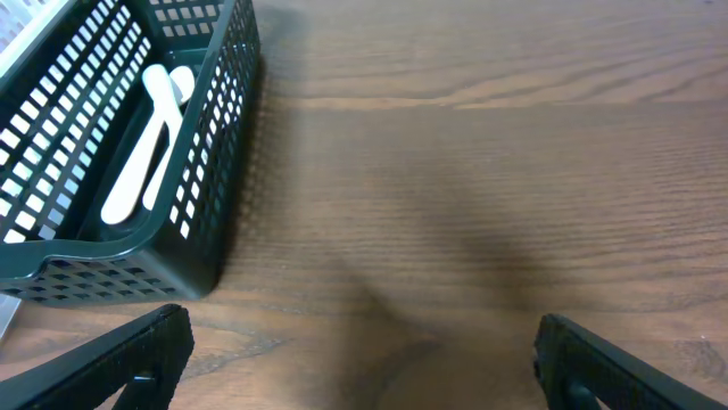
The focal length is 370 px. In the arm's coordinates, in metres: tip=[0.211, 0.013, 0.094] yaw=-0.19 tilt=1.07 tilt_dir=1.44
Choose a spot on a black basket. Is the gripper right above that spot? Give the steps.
Black basket: pixel (215, 171)
Spot straight below the gripper: (384, 404)
Gap right in the picture ~ -0.093 m
Gap up in the picture ~ 0.115 m
Picture right, in the arm's axes = (cos(yaw), sin(yaw)) = (cos(-0.19), sin(-0.19)) = (0.982, -0.189)
Picture up, in the arm's axes = (-sin(yaw), cos(yaw)) = (0.189, 0.982)
Move = gap right * picture right + gap up * picture up = -0.093 * (0.982, -0.189) + 0.115 * (0.189, 0.982) = (-0.070, 0.131) m
New position = tip + move = (0.211, 0.013) + (-0.070, 0.131) = (0.141, 0.144) m
Distance to move = sqrt((-0.070)**2 + 0.131**2) = 0.149 m
Lined up (within 0.02 m)? 0.149 >= 0.02, so no
